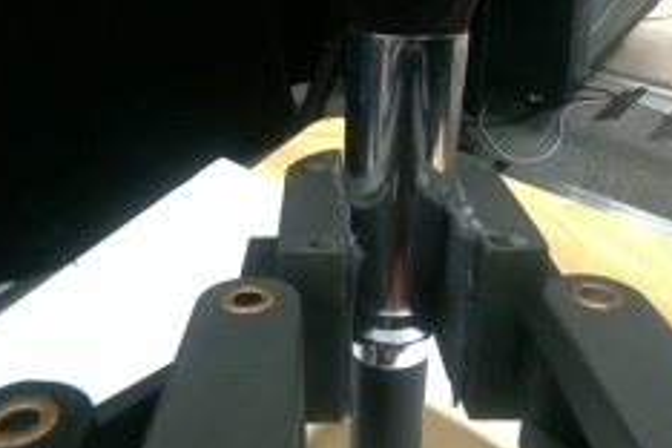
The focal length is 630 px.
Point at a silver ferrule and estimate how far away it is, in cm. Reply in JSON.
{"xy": [403, 67], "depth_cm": 8.6}
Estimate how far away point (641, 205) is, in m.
1.296
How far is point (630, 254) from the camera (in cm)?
35.0
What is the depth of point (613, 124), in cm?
149.9
